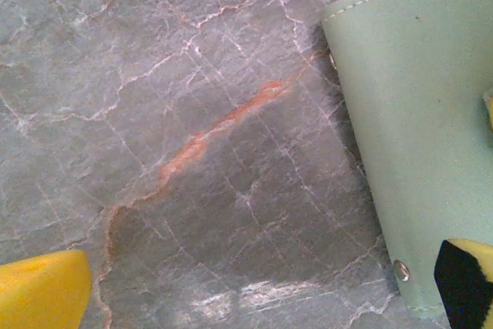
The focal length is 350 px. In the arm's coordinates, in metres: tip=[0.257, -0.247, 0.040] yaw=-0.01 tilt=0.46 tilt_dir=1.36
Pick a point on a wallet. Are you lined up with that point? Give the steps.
Wallet: at (451, 31)
Going straight down, the gripper lands at: (255, 227)
Offset right in the picture ≈ 0.060 m
Offset up in the picture ≈ 0.064 m
Picture right, in the arm's axes = (cos(yaw), sin(yaw)) = (cos(-0.01), sin(-0.01)) = (1.000, -0.010)
Picture up, in the arm's axes = (-sin(yaw), cos(yaw)) = (0.010, 1.000)
Move = offset right × picture right + offset up × picture up = 0.060 × (1.000, -0.010) + 0.064 × (0.010, 1.000) = (0.061, 0.063) m
Goal = tip + move = (0.257, -0.247) + (0.061, 0.063) = (0.318, -0.184) m
Distance to move = √(0.061² + 0.063²) = 0.088 m
Lined up (within 0.02 m)? 0.088 ≥ 0.02, so no
